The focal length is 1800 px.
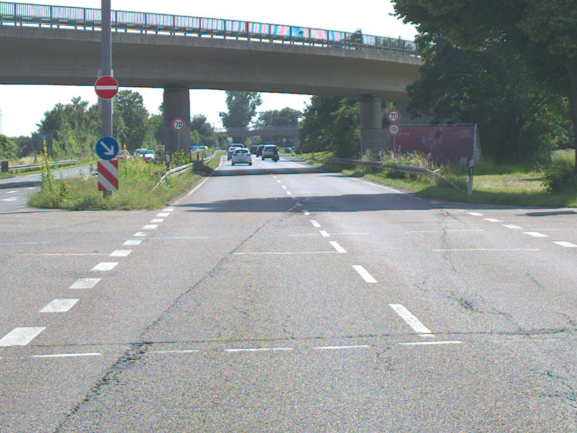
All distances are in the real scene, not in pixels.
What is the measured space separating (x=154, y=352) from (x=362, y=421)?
3.70m

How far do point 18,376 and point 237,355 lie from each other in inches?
74.5

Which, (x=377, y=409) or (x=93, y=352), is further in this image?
(x=93, y=352)

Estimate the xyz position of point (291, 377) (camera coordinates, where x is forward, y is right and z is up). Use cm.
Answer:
(1206, 2, -107)

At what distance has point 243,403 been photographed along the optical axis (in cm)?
1079

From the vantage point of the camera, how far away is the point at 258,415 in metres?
10.2

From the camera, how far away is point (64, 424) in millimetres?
9913

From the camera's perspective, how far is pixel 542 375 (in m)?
12.2

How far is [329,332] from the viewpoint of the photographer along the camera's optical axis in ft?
48.9

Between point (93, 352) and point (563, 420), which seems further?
point (93, 352)

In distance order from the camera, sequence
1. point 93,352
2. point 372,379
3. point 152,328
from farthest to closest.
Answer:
1. point 152,328
2. point 93,352
3. point 372,379

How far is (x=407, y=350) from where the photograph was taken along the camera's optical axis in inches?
537

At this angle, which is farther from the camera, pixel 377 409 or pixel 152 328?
pixel 152 328

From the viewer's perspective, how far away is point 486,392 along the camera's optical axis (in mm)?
11352

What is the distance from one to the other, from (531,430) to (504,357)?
3.30 m

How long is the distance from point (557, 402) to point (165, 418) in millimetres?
2495

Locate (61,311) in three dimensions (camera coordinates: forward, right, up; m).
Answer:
(16.81, -2.12, -0.88)

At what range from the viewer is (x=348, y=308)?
17.2m

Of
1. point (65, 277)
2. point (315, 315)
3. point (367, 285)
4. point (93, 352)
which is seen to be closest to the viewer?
point (93, 352)

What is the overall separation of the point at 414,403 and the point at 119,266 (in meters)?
12.8

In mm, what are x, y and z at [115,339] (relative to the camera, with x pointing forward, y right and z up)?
(14272, -1372, -967)

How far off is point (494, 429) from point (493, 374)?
7.61 feet

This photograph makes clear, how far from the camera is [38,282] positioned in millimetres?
20335
